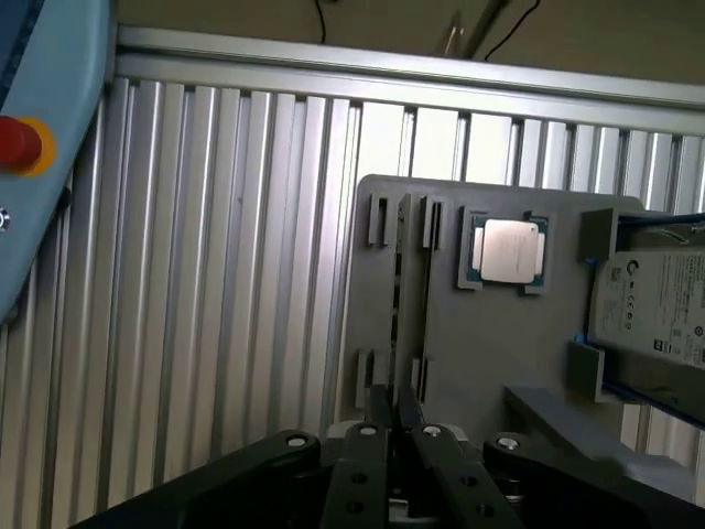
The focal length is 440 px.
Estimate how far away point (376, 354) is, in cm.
30.3
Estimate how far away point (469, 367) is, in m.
0.31
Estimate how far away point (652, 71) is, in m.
1.17
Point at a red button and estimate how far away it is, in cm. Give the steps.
Pixel: (20, 142)
Edges: (20, 121), (20, 169)
Apparent size = 169 - 121 = 48 px
Physical size ≈ 2.7 cm
Depth = focal length · physical size / apparent size = 440 · 2.7 / 48 = 24.8 cm
